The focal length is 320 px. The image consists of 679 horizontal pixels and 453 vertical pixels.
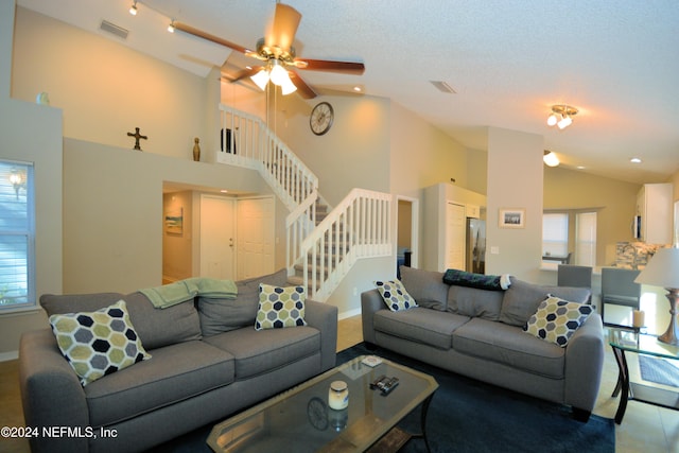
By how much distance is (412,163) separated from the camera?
6387 mm

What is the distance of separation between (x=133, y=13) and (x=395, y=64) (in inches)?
138

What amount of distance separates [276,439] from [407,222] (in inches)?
280

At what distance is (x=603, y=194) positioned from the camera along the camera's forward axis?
7109mm

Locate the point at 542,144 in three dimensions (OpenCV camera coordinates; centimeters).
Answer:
(335, -135, 525)

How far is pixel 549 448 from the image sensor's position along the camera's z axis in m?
2.03

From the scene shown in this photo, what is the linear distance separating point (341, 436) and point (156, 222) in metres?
4.53

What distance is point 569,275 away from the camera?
453 centimetres

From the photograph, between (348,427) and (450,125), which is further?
(450,125)

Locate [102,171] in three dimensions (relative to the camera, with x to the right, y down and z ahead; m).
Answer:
(-3.28, -0.76, 4.40)

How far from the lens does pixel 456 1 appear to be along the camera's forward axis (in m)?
2.41

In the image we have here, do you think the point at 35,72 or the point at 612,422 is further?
the point at 35,72

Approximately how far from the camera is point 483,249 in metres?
7.94

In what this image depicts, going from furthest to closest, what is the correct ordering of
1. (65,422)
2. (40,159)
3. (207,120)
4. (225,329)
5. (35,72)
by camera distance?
1. (207,120)
2. (35,72)
3. (40,159)
4. (225,329)
5. (65,422)

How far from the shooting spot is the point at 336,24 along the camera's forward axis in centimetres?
333

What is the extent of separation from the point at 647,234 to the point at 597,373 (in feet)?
13.3

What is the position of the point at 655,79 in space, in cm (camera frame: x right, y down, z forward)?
(261, -122, 263)

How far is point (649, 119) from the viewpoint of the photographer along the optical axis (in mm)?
3393

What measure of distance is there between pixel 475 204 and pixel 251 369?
22.7 feet

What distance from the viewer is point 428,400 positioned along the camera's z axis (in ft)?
6.57

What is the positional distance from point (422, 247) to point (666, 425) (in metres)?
4.64

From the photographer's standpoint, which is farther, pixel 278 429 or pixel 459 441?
pixel 459 441

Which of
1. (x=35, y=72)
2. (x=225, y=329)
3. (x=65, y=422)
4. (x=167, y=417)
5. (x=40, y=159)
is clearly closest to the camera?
(x=65, y=422)
